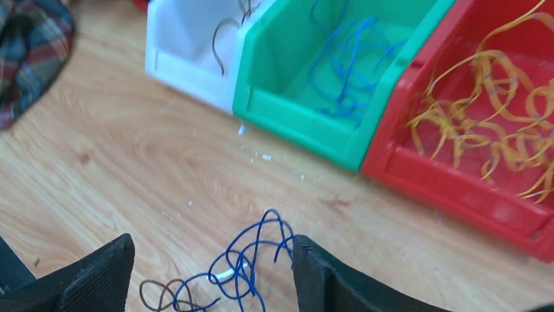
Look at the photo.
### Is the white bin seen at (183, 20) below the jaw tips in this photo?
Nope.

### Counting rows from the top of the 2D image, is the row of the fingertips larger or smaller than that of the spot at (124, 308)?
Smaller.

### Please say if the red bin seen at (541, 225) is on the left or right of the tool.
Right.

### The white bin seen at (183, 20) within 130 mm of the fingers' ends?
Nope.

